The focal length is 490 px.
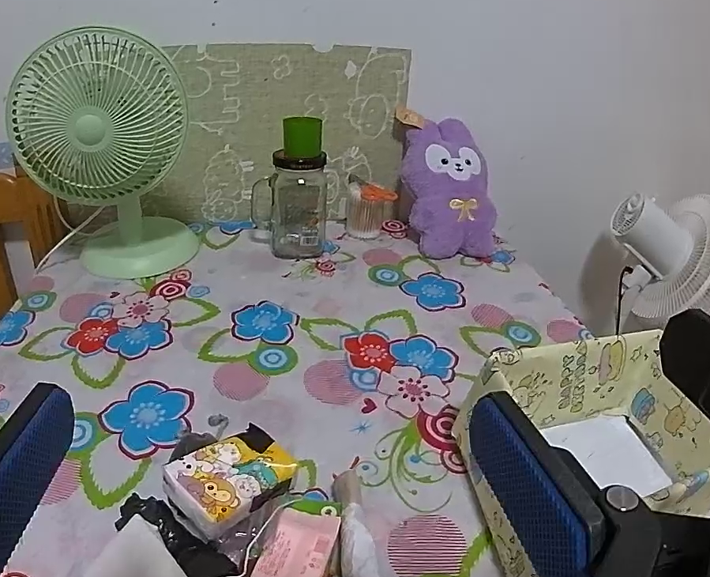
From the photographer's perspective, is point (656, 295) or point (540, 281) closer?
point (540, 281)

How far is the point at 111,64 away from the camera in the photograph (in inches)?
16.28

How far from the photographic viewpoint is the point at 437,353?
50.1 centimetres

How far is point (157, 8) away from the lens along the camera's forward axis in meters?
0.572

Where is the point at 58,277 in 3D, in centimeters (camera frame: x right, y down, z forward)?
(-39.3, -1.0, 56.2)

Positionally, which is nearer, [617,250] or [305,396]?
[305,396]

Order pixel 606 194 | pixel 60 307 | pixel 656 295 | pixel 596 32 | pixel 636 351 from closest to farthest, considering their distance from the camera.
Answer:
pixel 636 351 → pixel 60 307 → pixel 596 32 → pixel 656 295 → pixel 606 194

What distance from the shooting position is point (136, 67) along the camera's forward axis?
1.405ft

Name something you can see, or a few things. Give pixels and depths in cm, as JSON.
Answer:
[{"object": "toothpick holder", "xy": [369, 212], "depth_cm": 71.1}, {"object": "green desk fan", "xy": [100, 148], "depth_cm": 45.1}, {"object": "flowered tablecloth", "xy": [266, 362], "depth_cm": 46.5}, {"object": "pink packet", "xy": [290, 571], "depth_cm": 24.8}, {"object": "green board", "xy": [290, 125], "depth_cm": 58.7}, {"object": "purple plush bunny", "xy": [448, 200], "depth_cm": 67.5}]

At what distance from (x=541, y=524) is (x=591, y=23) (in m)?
0.891

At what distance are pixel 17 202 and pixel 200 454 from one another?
1.988 ft

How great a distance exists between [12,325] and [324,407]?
1.213 ft

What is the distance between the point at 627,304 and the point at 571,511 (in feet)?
2.918

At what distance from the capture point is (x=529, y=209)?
2.819ft

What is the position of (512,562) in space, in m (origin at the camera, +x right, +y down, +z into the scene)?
(0.109, 0.177, 0.270)

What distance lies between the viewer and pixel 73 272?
575 millimetres

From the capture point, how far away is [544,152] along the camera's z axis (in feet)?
2.647

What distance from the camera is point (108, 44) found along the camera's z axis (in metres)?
0.407
